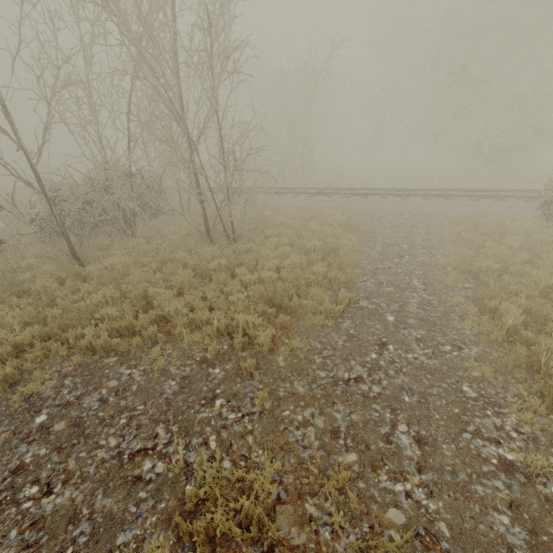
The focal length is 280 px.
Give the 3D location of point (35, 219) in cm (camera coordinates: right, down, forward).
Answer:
(-1076, -253, 1237)

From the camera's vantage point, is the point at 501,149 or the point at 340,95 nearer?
the point at 501,149

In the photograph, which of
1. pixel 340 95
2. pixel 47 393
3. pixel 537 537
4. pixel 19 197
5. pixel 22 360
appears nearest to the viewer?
pixel 537 537

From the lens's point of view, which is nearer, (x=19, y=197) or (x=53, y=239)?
(x=53, y=239)

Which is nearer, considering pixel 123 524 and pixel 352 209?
pixel 123 524

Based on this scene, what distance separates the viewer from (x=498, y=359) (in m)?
5.18

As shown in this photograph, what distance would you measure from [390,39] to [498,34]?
1429cm

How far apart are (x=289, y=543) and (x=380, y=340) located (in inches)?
151

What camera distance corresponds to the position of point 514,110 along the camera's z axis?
60.1ft

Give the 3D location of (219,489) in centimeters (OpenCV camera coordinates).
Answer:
(-70, 265, 344)

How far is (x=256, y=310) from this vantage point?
679 cm

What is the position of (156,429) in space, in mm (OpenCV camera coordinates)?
(-1882, 2412, 4348)

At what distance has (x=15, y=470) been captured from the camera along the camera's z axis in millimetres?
3926

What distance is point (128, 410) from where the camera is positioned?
15.4ft

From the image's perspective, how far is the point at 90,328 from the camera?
635 centimetres

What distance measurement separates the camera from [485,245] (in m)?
10.1

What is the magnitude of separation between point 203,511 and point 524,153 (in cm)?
2625

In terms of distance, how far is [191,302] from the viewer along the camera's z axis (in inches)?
287

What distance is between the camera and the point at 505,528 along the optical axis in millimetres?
3033

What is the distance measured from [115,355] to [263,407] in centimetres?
357

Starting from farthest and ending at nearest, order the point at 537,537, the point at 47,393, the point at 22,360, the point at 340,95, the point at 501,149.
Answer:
the point at 340,95 > the point at 501,149 > the point at 22,360 > the point at 47,393 > the point at 537,537
